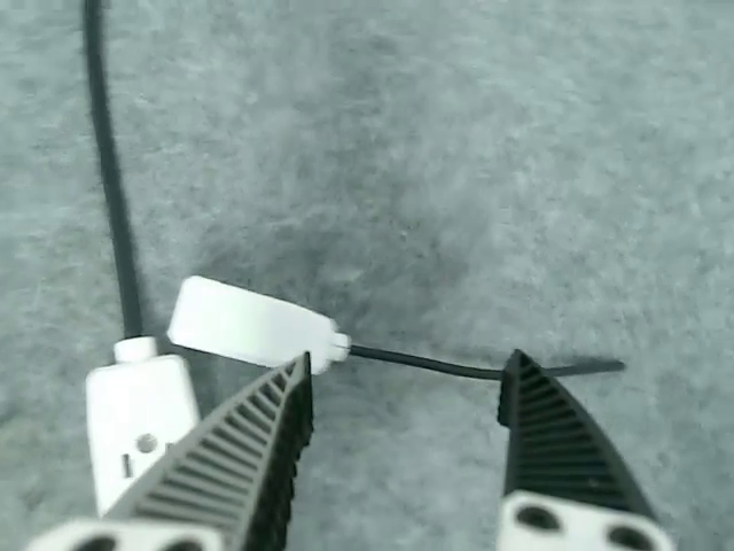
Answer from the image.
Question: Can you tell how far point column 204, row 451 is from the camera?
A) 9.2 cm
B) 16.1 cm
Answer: A)

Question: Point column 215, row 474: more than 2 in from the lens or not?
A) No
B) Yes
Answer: B)

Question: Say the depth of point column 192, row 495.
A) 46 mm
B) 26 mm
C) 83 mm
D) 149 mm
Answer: C)

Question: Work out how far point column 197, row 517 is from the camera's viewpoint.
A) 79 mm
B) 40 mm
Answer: A)

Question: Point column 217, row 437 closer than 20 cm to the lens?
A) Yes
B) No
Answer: A)

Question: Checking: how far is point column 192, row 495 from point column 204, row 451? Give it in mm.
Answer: 10 mm

